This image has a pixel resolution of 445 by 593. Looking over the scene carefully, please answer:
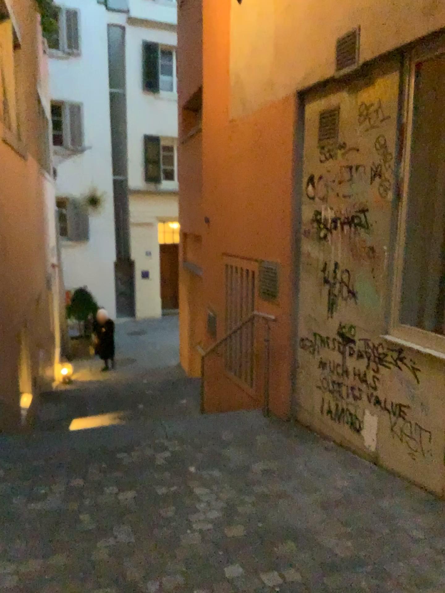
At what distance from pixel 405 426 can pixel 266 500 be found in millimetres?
915

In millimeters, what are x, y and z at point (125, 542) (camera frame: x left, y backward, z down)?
(459, -2355, 1202)

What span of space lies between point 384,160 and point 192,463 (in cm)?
225

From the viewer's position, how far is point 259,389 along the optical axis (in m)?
4.57

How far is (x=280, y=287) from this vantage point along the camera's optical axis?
411cm

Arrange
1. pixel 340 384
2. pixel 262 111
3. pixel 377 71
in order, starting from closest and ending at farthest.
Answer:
pixel 377 71 → pixel 340 384 → pixel 262 111

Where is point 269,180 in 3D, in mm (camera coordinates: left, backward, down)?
(-401, -4195, -928)

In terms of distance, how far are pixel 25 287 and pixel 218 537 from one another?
3.41 meters

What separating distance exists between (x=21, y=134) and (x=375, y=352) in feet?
12.4

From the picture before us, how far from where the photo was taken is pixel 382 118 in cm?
295

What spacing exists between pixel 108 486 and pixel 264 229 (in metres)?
2.42

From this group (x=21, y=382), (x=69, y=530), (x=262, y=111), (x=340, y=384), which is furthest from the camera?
(x=21, y=382)

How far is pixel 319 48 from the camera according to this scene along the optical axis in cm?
341

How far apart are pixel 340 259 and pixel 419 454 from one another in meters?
1.33

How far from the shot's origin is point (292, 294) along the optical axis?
406 cm

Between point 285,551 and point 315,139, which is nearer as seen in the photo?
point 285,551

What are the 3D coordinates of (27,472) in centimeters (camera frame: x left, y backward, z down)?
(123, -315, 116)

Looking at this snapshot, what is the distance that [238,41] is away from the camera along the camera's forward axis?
15.0ft

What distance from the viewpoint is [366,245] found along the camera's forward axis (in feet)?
10.3

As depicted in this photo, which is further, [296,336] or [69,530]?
[296,336]

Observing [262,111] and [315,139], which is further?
[262,111]

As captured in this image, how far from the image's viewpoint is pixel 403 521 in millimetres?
2436

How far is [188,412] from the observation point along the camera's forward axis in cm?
438
